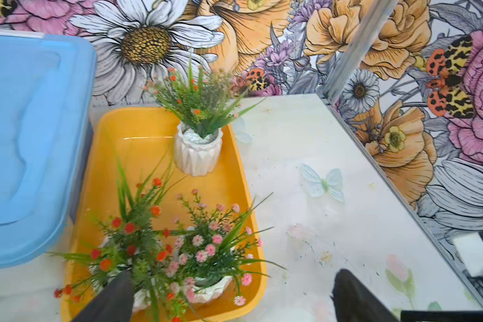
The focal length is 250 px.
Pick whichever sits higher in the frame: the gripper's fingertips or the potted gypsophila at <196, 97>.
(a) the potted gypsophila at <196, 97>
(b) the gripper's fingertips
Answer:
(a)
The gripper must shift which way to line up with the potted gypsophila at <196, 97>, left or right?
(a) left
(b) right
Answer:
(a)
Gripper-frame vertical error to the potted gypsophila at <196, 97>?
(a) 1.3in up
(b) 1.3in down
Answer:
(b)
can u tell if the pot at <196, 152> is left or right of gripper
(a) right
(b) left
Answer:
(b)
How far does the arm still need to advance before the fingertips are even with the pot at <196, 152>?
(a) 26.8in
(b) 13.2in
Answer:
(b)
